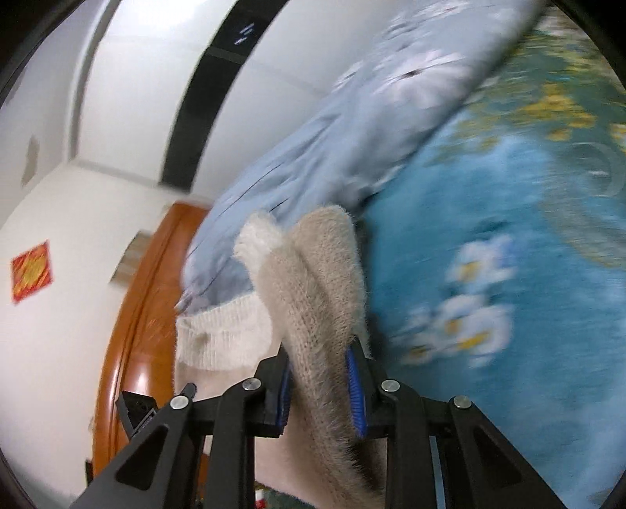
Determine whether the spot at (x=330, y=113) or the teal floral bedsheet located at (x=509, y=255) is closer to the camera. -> the teal floral bedsheet located at (x=509, y=255)
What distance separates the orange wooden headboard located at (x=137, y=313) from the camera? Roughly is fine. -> 83 cm
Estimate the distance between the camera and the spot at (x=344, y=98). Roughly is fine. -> 68 cm
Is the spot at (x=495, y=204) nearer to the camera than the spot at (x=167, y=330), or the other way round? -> the spot at (x=495, y=204)
